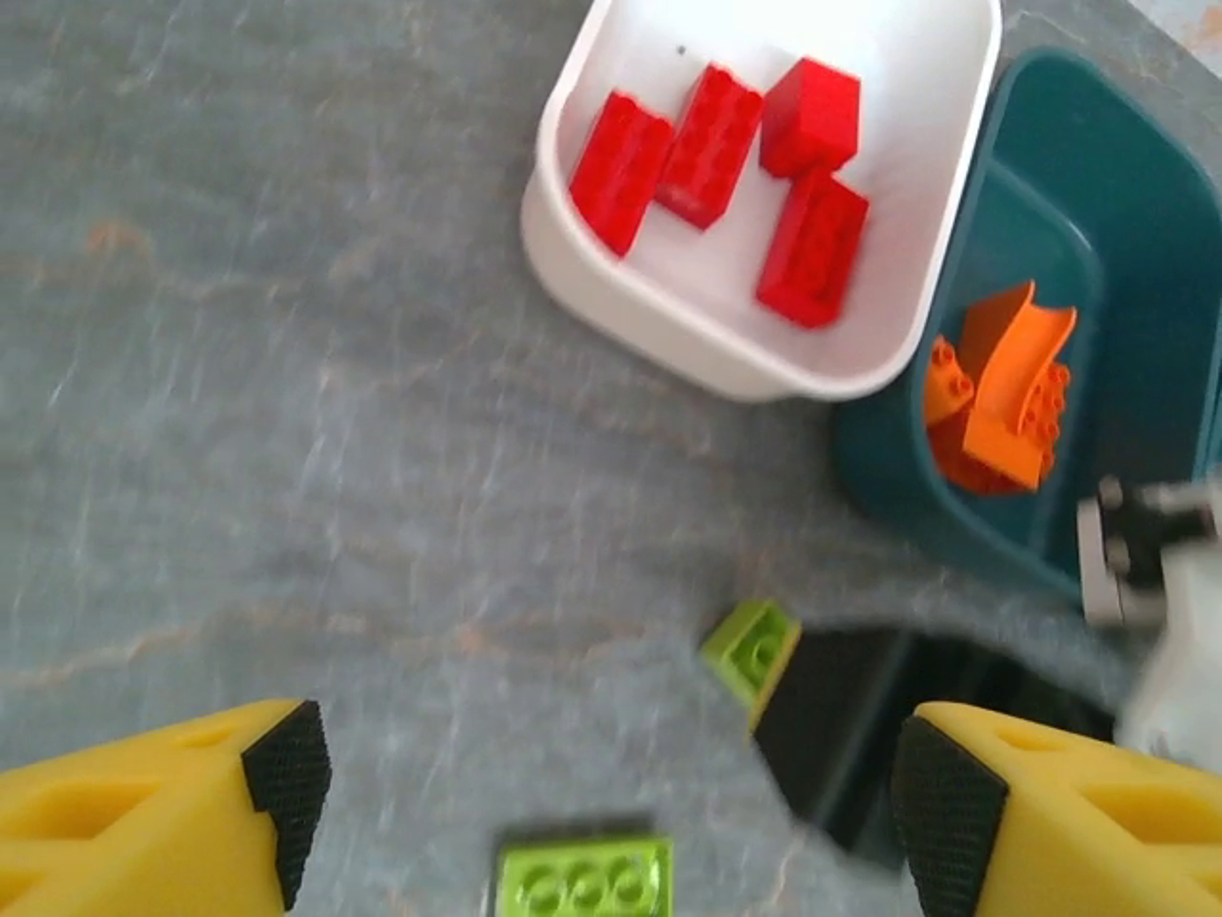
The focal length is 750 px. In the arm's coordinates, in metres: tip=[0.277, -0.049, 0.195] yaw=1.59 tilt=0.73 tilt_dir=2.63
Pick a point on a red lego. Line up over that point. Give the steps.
Red lego: pixel (718, 125)
Spot straight below the gripper: (399, 642)
Error right in the picture ≈ 0.122 m
Error up in the picture ≈ 0.211 m
Picture right, in the arm's axes = (cos(yaw), sin(yaw)) = (cos(1.59), sin(1.59)) = (-0.019, 1.000)
Picture up, in the arm's axes = (-sin(yaw), cos(yaw)) = (-1.000, -0.019)
Move = error right × picture right + error up × picture up = 0.122 × (-0.019, 1.000) + 0.211 × (-1.000, -0.019) = (-0.213, 0.118) m
Target = tip + move = (0.277, -0.049) + (-0.213, 0.118) = (0.064, 0.069) m
Length of the move = √((-0.213)² + 0.118²) = 0.244 m
Lined up before the move (within 0.02 m)? 0.244 ≥ 0.02, so no
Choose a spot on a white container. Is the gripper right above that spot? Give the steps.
White container: pixel (728, 335)
Spot straight below the gripper: (399, 642)
Error right in the picture ≈ 0.096 m
Error up in the picture ≈ 0.101 m
Picture right, in the arm's axes = (cos(yaw), sin(yaw)) = (cos(1.59), sin(1.59)) = (-0.019, 1.000)
Picture up, in the arm's axes = (-sin(yaw), cos(yaw)) = (-1.000, -0.019)
Move = error right × picture right + error up × picture up = 0.096 × (-0.019, 1.000) + 0.101 × (-1.000, -0.019) = (-0.103, 0.094) m
Target = tip + move = (0.277, -0.049) + (-0.103, 0.094) = (0.174, 0.045) m
Length of the move = √((-0.103)² + 0.094²) = 0.139 m
Lined up (within 0.02 m)? 0.139 ≥ 0.02, so no
